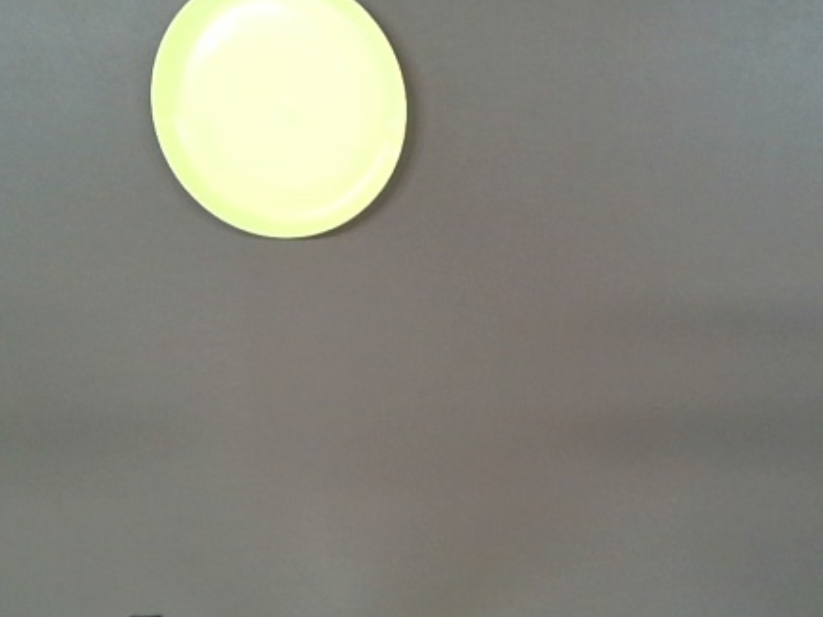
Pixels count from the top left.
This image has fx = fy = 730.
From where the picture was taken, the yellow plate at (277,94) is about 53.7 centimeters away.
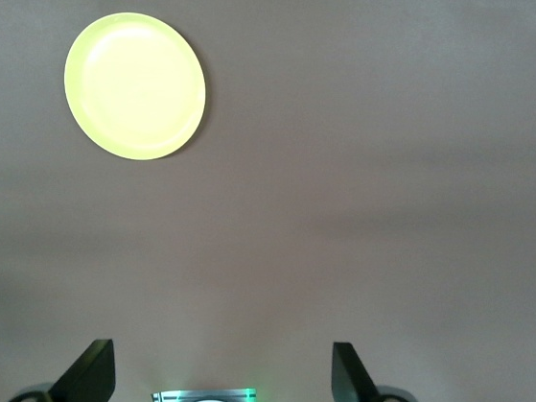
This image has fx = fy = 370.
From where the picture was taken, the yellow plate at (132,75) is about 49.4 centimeters away.
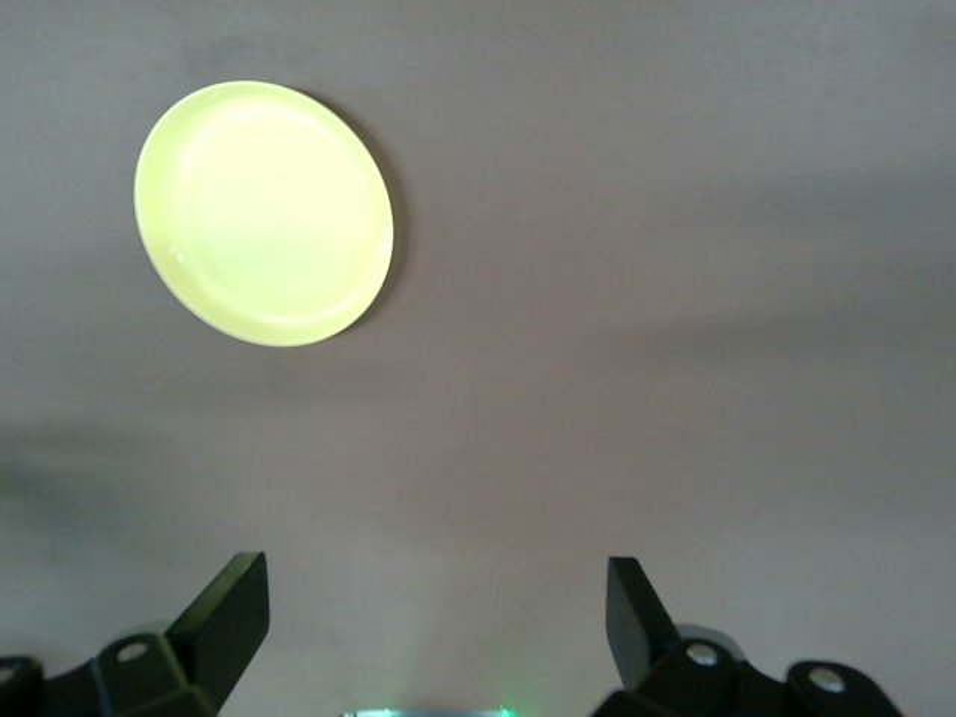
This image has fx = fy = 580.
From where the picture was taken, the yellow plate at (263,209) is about 41.7 centimeters away.
